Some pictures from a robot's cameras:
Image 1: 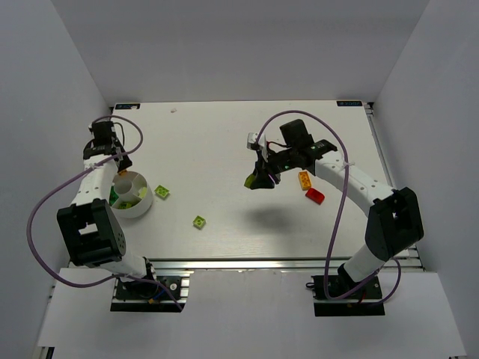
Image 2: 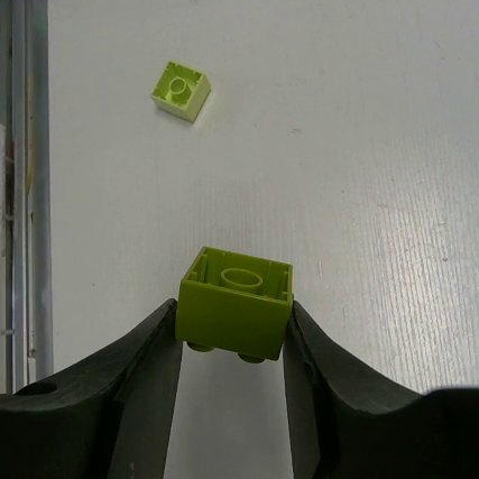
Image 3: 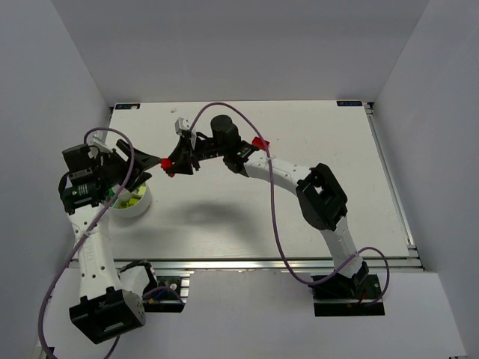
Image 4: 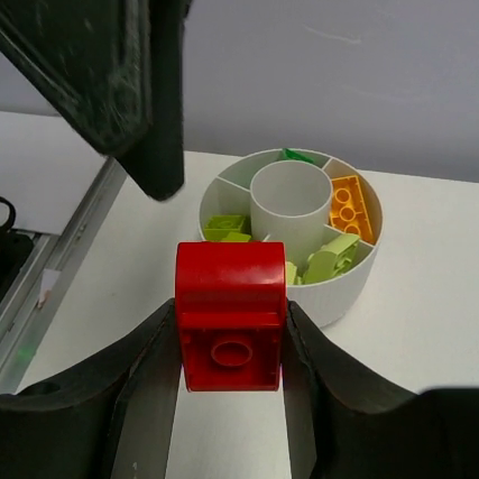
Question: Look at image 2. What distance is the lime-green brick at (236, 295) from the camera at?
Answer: 4.8 in

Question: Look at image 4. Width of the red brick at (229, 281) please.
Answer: 1.2 in

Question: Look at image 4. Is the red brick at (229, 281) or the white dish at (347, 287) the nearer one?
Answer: The red brick

